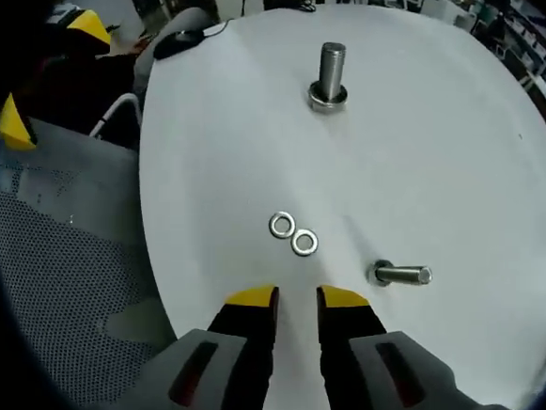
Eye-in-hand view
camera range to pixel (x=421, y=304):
10.9 cm.
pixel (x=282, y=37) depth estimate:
22.5 cm.
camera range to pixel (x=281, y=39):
22.3 cm.
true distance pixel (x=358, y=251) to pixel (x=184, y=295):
13.9 cm.
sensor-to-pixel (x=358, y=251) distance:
13.1 cm.
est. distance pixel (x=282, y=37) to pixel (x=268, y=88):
14.0 cm.
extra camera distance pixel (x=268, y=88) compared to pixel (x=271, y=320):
11.2 cm.
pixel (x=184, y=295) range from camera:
13.8 cm.
